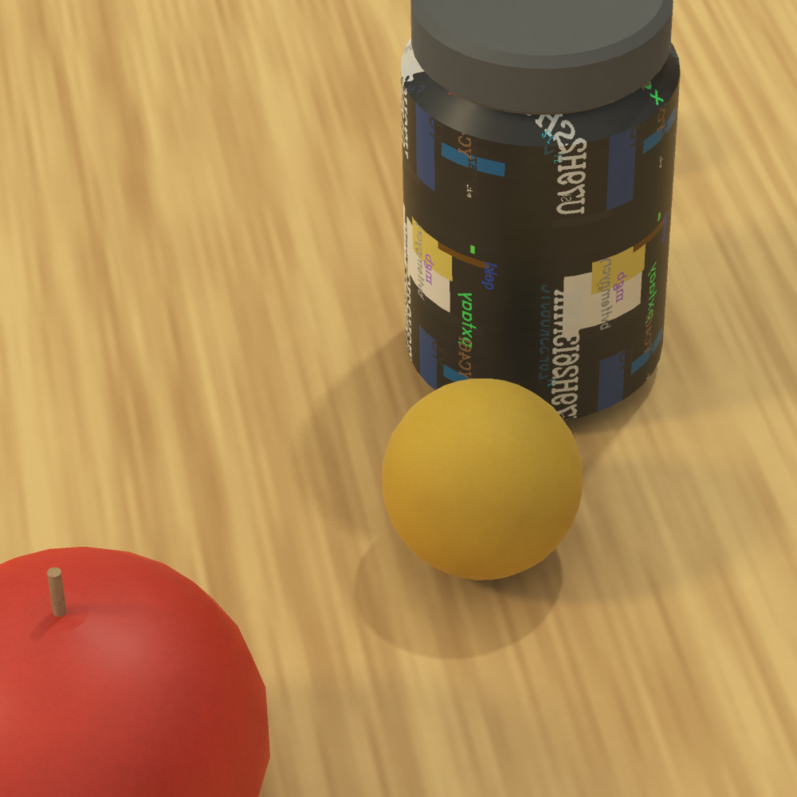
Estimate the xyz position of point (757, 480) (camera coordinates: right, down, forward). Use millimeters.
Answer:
(82, 19, 592)

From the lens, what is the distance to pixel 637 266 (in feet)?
1.91

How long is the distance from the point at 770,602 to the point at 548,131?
0.11m

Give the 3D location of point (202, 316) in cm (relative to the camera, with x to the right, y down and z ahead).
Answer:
(-4.9, -2.0, 64.0)

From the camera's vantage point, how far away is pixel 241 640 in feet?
1.61

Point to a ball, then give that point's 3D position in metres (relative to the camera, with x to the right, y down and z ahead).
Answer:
(482, 479), at (0.018, 0.017, 0.540)

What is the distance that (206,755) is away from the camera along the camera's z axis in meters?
0.47

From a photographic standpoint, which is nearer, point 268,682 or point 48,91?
point 268,682

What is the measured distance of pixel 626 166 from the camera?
559 mm

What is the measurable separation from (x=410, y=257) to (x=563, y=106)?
0.07m

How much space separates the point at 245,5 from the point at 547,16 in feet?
0.70

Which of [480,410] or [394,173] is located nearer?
[480,410]

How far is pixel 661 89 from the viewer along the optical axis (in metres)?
0.56

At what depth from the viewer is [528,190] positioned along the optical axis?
55.6 centimetres

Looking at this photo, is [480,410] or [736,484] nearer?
[480,410]

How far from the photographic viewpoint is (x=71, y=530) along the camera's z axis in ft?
1.91

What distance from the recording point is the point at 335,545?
22.77 inches

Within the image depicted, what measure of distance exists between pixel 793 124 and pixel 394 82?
110 millimetres
